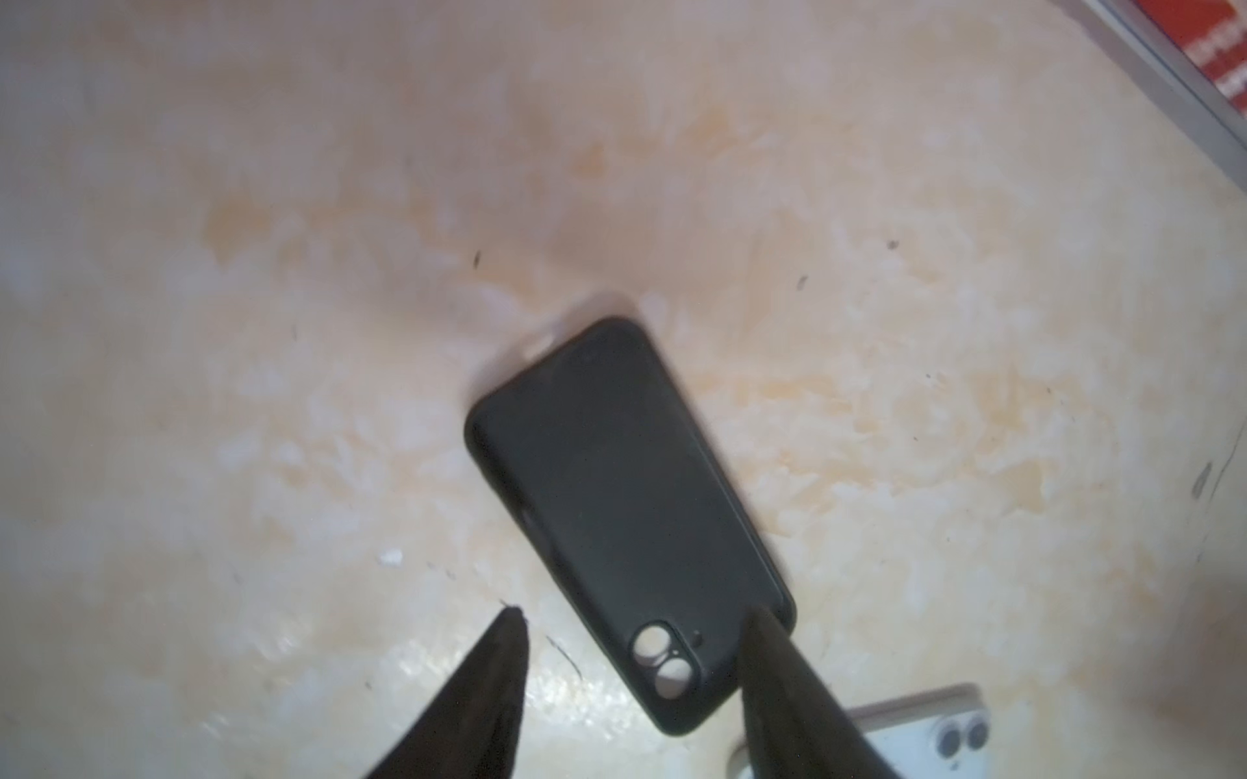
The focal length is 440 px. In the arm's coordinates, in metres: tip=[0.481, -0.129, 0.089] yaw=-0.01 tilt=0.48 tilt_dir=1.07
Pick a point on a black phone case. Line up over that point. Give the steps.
Black phone case: at (627, 498)
Where the gripper would land: (581, 520)
Offset right in the image: about 0.017 m
Offset up in the image: about 0.007 m
Image right, in the arm's axes = (cos(yaw), sin(yaw)) = (cos(-0.01), sin(-0.01)) = (1.000, -0.010)
Image up, in the arm's axes = (-sin(yaw), cos(yaw)) = (0.010, 1.000)
Move = offset right * image right + offset up * image up = 0.017 * (1.000, -0.010) + 0.007 * (0.010, 1.000) = (0.017, 0.007) m
Goal = tip + move = (0.481, -0.129) + (0.017, 0.007) = (0.498, -0.122) m
Length of the move = sqrt(0.017^2 + 0.007^2) = 0.018 m
Lined up before the move (within 0.02 m)? 0.018 < 0.02, so yes
